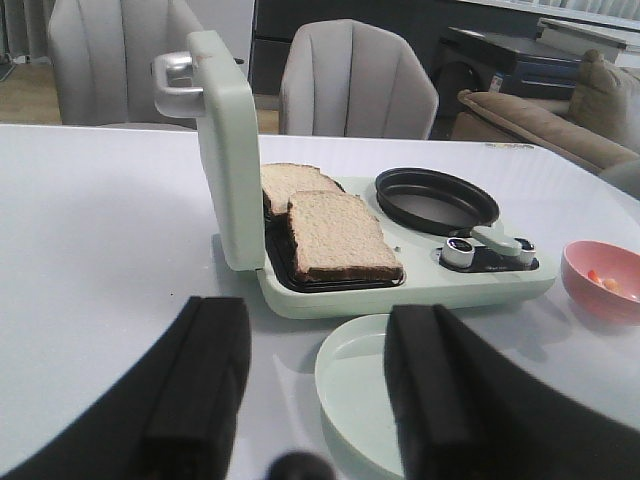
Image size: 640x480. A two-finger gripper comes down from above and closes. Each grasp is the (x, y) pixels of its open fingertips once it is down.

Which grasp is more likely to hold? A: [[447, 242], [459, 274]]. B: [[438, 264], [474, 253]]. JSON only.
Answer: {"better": "A", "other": "blocked"}

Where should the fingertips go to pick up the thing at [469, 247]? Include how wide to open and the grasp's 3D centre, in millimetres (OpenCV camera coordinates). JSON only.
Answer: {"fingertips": [[437, 240], [463, 277]], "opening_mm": 71, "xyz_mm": [142, 44, 540]}

